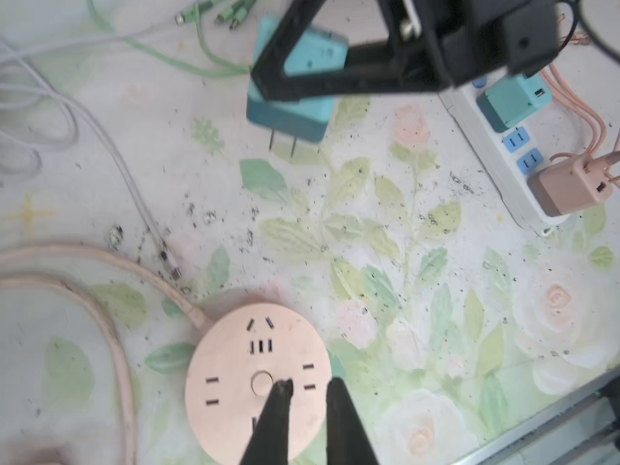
**how far apart the pink socket near (231, 386) and the surface at (70, 165)
Round it.**
20 centimetres.

**how far apart the surface at (507, 110) and the surface at (65, 365)
Round it.**
40 centimetres.

**how far apart the surface at (22, 102) and the surface at (308, 111)
Round it.**
24 centimetres.

**how far apart the surface at (52, 360) and the surface at (562, 379)
Round it.**
43 centimetres.

**How far is the surface at (70, 165) from me, looking through this camera? Round it.**
24 centimetres.

**Let me know the depth of the pink socket near (231, 386). Round it.**
22 centimetres.

